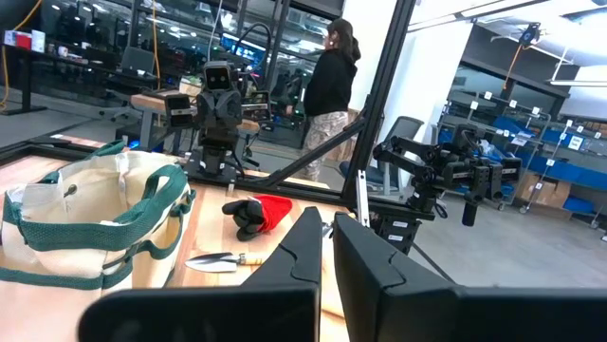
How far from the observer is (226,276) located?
417mm

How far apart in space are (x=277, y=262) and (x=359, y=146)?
747 mm

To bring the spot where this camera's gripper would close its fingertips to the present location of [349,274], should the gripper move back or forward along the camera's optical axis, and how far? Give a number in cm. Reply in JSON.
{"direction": "back", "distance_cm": 2.8}

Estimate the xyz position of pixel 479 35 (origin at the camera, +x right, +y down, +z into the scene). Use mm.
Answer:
(2755, -2192, 4821)

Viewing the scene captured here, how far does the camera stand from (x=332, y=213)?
0.76 m

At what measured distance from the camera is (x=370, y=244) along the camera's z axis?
0.08 m

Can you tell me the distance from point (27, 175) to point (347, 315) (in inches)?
27.19

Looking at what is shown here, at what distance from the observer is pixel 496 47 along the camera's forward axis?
4.85 meters

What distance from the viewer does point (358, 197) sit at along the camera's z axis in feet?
2.56

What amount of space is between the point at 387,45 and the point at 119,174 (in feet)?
2.14

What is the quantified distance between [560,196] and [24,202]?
6.14 metres

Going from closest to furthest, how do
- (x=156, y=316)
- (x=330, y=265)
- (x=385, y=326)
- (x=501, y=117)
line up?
1. (x=156, y=316)
2. (x=385, y=326)
3. (x=330, y=265)
4. (x=501, y=117)

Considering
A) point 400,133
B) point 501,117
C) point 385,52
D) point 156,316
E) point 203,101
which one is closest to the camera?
point 156,316

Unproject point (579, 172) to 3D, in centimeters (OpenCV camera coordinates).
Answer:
(399.7, -2.6, 444.2)

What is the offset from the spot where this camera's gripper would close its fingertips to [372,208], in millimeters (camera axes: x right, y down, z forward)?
(172, 75, 731)

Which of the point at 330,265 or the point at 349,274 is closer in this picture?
the point at 349,274

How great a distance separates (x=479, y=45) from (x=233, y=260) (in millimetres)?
5691

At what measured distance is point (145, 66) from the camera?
3784 millimetres

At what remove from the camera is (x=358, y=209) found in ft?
2.51

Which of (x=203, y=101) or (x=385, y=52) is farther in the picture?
(x=385, y=52)

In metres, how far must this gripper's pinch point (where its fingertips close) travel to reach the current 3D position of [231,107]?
0.57

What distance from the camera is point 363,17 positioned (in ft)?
14.39

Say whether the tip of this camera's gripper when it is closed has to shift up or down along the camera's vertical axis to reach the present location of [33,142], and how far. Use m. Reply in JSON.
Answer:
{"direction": "up", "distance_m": 0.085}

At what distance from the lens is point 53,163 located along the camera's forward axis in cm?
62.0

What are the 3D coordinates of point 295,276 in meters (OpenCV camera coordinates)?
(-0.002, 0.021, 0.062)

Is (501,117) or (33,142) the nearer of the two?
(33,142)

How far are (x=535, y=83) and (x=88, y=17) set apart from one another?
6465mm
